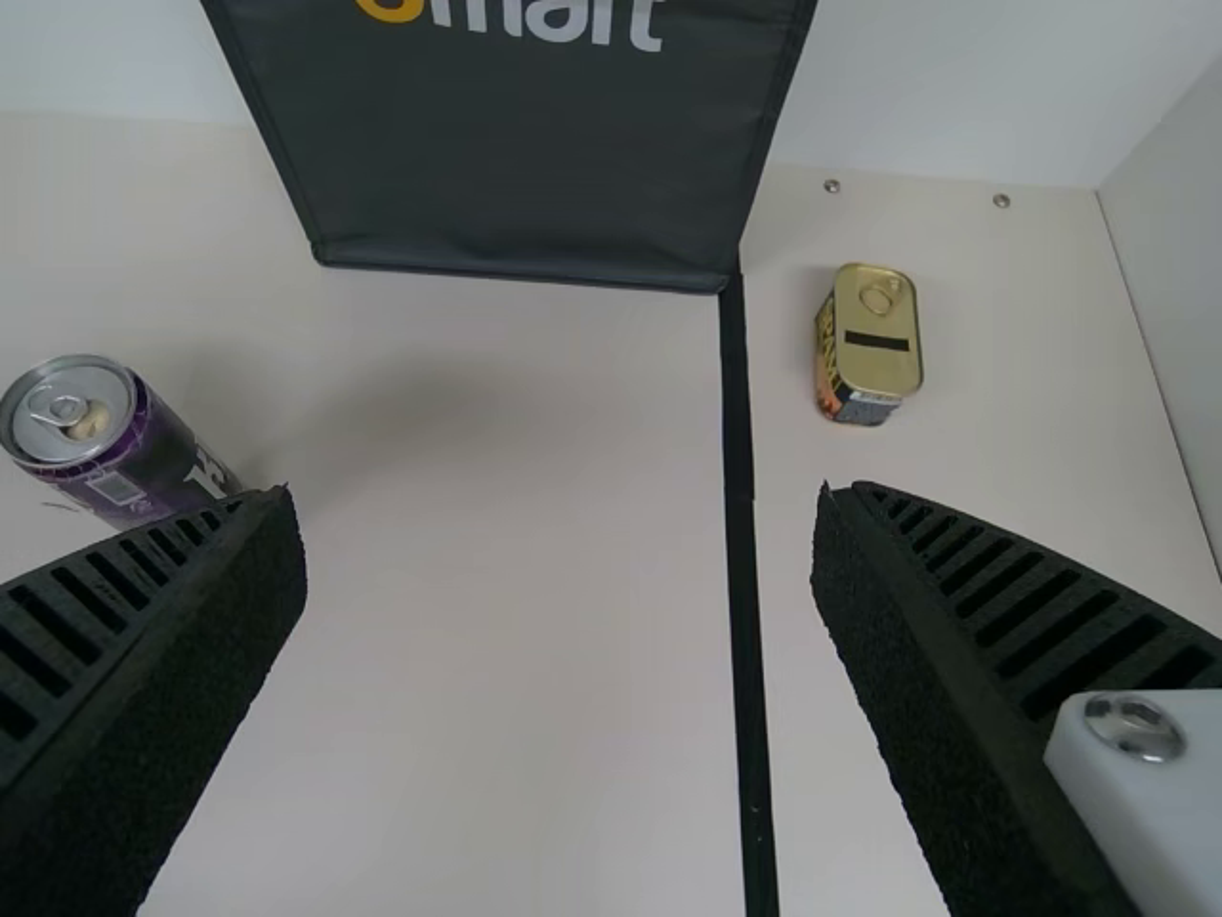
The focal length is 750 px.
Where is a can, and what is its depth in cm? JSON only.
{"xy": [86, 428], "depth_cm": 30.5}
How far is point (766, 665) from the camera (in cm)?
43.0
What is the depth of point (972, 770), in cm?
6.8
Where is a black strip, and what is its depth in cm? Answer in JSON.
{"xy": [736, 390], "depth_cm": 50.9}
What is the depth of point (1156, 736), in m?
0.060
